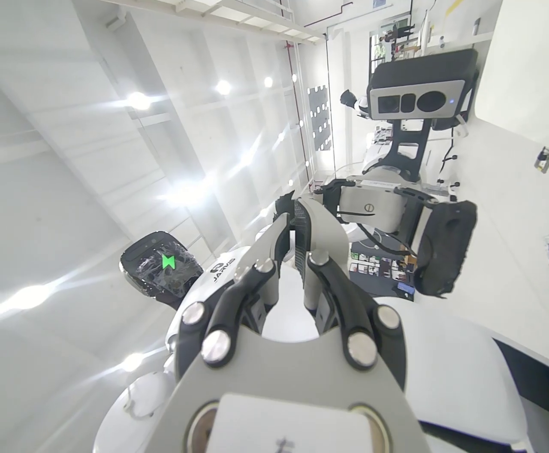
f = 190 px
Relative to point (238,25), point (331,52) is further back by 1.16 meters.
The depth at point (78,418) is 2.89 meters.
Of the two, point (273,98) and point (90,88), the farther is point (273,98).
The camera is separated from point (97,137) by 2.96 meters.
In this image, the depth of point (233,188) is roughly 4.97 meters.
A straight line from point (78,418) to point (90,88) would be 5.05 meters long.
